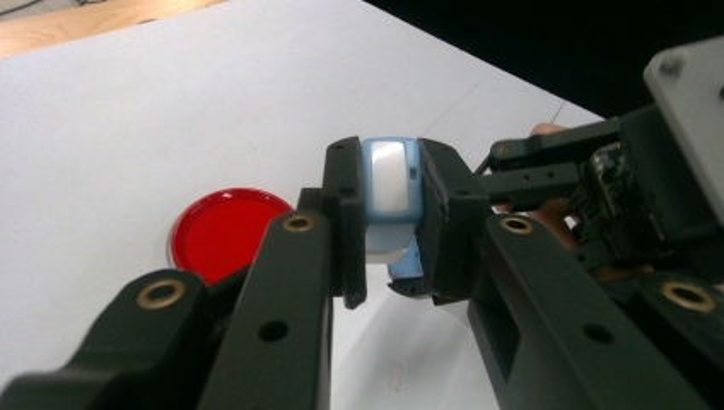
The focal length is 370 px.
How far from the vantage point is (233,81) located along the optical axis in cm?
33.6

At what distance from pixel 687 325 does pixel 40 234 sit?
28.0 cm

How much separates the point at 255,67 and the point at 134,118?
0.123 m

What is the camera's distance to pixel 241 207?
23.4 cm

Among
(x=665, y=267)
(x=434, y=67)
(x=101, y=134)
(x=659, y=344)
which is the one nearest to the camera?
(x=659, y=344)

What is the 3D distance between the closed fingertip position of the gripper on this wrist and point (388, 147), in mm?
12

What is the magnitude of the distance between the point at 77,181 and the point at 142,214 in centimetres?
5.1

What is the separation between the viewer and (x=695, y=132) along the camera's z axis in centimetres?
10.0

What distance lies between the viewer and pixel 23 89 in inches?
10.91

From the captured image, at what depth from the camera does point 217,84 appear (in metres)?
0.329

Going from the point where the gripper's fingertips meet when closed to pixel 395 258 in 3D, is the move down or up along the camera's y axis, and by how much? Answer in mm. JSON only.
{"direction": "down", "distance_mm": 23}

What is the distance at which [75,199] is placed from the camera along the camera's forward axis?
0.229 metres

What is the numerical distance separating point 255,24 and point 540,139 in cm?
35.7

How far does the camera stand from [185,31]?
37.0cm

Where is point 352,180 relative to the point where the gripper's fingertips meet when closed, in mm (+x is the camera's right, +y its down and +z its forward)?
(-7, -2, -14)

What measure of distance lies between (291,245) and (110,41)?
1.223 feet

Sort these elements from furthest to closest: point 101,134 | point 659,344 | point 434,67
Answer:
point 434,67, point 101,134, point 659,344

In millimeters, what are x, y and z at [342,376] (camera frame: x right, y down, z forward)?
(-10, 90, 194)

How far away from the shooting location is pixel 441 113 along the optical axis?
1.221 ft

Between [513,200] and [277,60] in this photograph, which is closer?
[513,200]

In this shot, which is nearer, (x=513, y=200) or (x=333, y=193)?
(x=333, y=193)

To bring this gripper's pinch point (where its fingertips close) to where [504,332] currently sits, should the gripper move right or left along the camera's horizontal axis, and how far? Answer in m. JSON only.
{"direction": "right", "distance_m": 0.025}

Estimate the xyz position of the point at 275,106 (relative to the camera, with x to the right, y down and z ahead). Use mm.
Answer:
(-76, -86, 325)

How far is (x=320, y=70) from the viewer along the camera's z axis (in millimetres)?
377

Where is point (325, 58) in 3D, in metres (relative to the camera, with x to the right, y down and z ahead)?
(-0.039, -0.156, 0.394)

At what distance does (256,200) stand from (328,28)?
0.955 ft

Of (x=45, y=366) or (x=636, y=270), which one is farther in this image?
(x=45, y=366)
